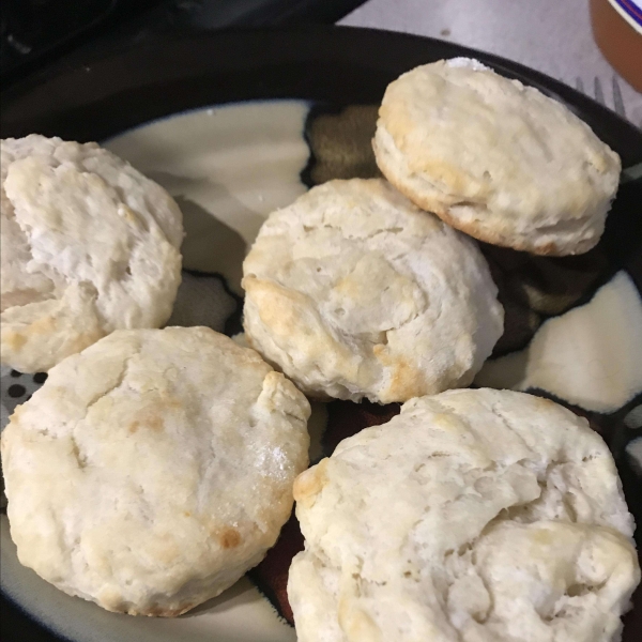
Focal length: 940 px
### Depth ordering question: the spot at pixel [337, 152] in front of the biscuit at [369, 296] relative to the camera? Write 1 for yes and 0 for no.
0

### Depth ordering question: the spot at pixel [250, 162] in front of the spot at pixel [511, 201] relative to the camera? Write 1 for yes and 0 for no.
0

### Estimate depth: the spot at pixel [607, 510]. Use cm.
I'd say 21.5 cm.

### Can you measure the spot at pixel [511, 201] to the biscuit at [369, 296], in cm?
My estimate is 4.2 cm.

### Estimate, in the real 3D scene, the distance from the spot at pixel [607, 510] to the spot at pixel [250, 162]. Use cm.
Close to 13.9 cm.

